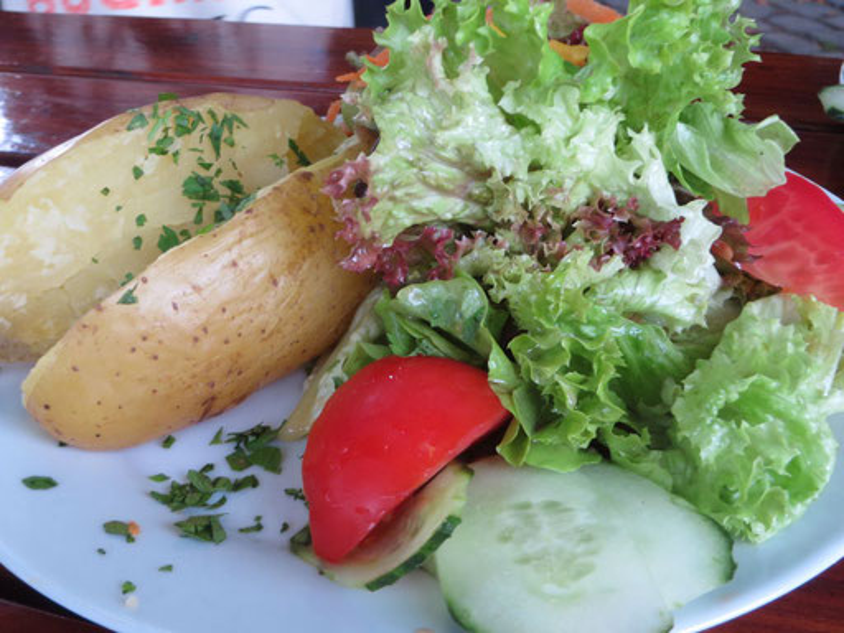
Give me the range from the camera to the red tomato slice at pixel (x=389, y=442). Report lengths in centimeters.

28.7 cm.

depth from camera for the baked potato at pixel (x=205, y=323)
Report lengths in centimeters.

31.7 cm.

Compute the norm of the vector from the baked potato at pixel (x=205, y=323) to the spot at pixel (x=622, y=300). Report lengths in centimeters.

10.4 cm.

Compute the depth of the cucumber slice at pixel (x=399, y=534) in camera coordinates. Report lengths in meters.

0.285 m.

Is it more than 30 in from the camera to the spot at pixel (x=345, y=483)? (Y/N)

N.

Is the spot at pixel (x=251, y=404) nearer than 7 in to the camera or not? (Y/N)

N.

